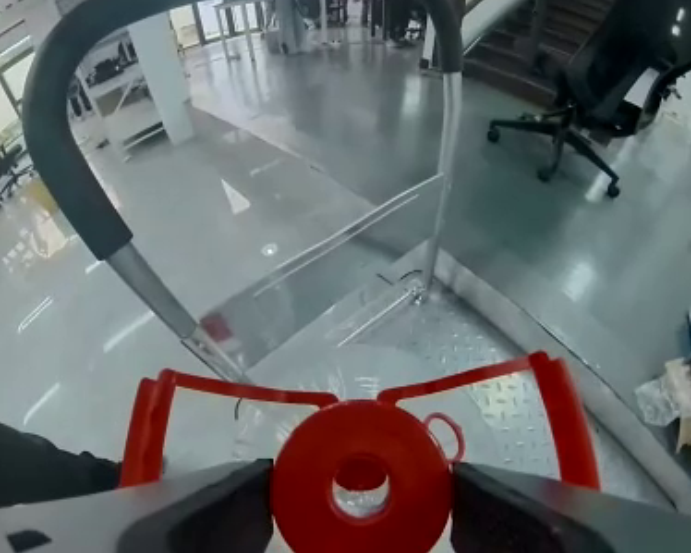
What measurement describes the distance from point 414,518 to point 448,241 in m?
0.751

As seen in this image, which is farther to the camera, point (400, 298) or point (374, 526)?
point (400, 298)

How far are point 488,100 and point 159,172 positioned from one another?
2218 millimetres

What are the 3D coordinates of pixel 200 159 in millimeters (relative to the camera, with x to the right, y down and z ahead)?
(-959, -797, 1759)

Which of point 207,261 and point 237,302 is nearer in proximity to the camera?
point 237,302

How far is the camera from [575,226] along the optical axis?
808 millimetres

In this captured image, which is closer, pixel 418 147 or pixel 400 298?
pixel 400 298

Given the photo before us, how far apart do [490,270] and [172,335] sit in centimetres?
105.0

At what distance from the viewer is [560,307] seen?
591 millimetres

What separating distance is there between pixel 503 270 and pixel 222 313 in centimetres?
66.1

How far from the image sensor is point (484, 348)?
639mm

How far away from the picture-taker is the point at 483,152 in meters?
1.114

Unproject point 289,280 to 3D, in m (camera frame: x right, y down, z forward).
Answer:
(-0.073, 0.004, 0.364)

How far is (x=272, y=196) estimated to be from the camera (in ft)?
4.529

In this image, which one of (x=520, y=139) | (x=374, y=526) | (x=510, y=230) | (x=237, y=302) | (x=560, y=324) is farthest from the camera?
(x=520, y=139)

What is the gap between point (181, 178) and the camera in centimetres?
162.5

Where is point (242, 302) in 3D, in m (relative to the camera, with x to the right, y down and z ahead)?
(-0.125, 0.029, 0.332)

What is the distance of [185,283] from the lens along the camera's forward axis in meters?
1.065

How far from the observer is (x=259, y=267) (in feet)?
3.577

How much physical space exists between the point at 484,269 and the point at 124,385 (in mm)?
1211

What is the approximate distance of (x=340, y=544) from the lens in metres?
0.060

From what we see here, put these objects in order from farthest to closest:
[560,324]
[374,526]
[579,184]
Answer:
1. [579,184]
2. [560,324]
3. [374,526]

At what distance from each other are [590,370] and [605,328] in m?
0.155
